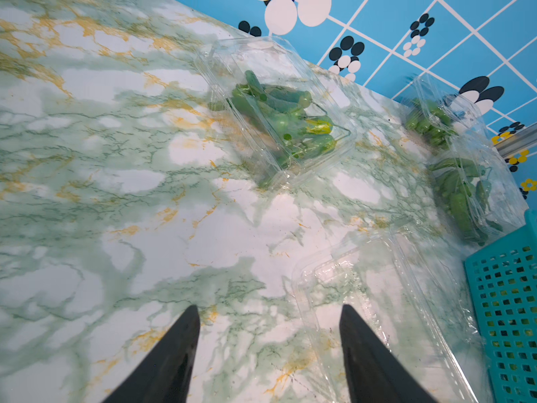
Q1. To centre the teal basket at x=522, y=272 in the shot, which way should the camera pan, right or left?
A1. Right

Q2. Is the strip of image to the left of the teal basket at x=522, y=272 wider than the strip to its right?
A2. Yes

